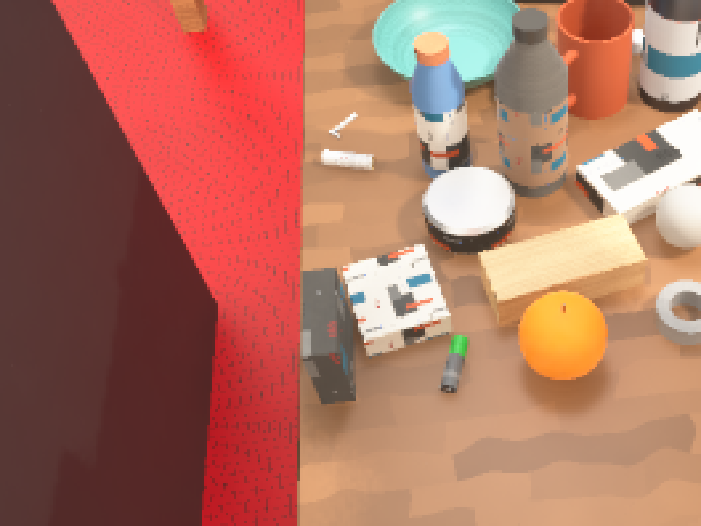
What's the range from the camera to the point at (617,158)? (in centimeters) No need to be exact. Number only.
81

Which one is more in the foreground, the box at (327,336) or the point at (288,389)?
box at (327,336)

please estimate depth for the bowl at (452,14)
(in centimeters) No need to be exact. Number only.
100

